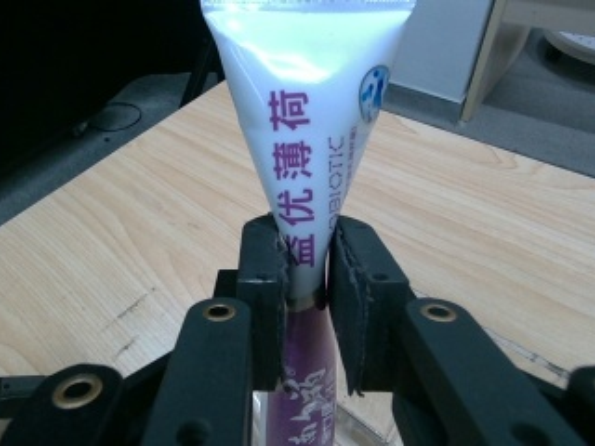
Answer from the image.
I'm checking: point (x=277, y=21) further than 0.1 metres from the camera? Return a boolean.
false
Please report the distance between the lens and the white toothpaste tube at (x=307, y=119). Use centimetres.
7.4 centimetres
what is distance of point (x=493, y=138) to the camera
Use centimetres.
129.7 centimetres
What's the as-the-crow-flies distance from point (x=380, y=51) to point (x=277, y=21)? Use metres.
0.019 metres
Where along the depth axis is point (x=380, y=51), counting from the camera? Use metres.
0.072 metres
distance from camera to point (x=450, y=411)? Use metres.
0.054 metres
